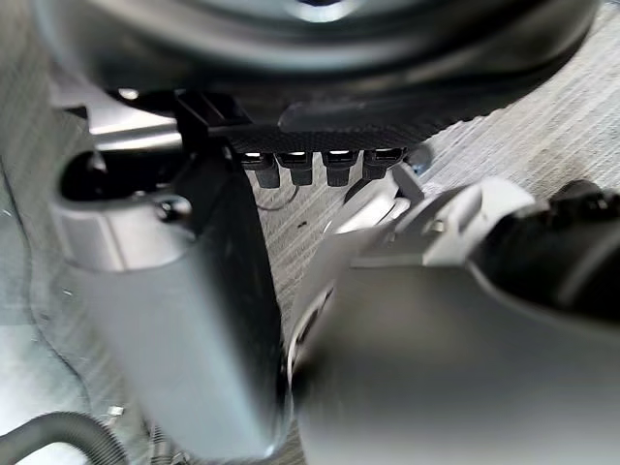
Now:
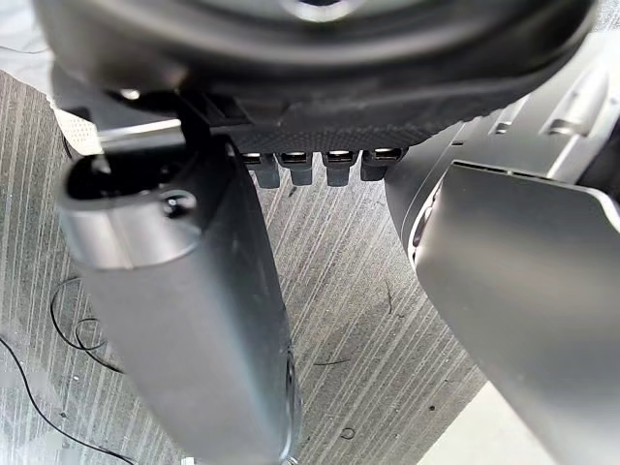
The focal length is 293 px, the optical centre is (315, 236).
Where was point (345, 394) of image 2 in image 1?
hidden
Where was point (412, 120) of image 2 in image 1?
on the gripper
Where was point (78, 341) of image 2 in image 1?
hidden
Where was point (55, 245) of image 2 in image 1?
hidden
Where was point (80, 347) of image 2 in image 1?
hidden
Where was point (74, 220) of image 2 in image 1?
on the gripper
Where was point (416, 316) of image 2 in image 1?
hidden
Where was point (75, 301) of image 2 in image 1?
hidden
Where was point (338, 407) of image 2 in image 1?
hidden
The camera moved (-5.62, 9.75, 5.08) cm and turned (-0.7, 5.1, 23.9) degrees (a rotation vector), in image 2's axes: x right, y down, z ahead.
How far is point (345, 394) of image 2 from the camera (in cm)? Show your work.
In image 1: hidden, so can't triangulate
Depth ~ 76.3 cm
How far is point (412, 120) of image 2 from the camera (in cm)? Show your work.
In image 1: it moves with the camera, so can't triangulate
Depth ~ 6.2 cm
